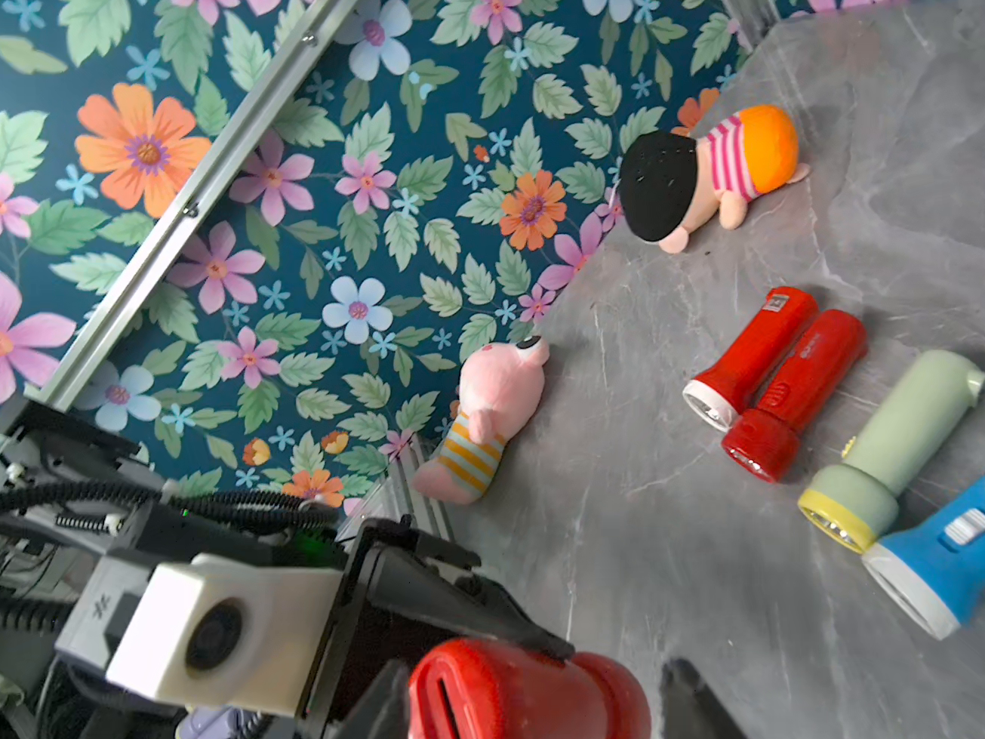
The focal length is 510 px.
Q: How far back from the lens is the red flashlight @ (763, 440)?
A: 34.2 centimeters
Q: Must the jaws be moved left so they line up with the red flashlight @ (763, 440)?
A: No
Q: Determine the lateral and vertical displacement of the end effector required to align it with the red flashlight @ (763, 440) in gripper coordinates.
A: 15.9 centimeters right and 8.8 centimeters down
